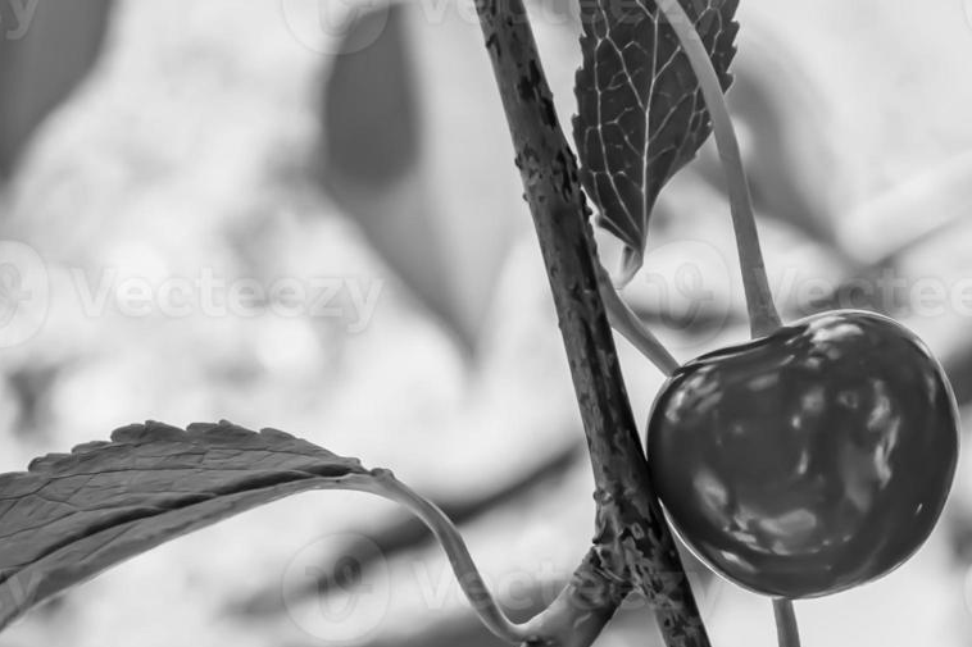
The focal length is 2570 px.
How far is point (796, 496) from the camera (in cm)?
16.2
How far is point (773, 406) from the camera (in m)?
0.162
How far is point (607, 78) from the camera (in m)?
0.172
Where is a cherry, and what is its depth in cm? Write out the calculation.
Location: (808, 452)
Opposite edges: (664, 501), (954, 400)
Size in pixels = √((954 − 664)² + (501 − 400)²) = 307 px
Physical size ≈ 2.0 cm
Distance = focal length × physical size ÷ size in pixels = 2570 × 2.0 ÷ 307 = 16.7 cm
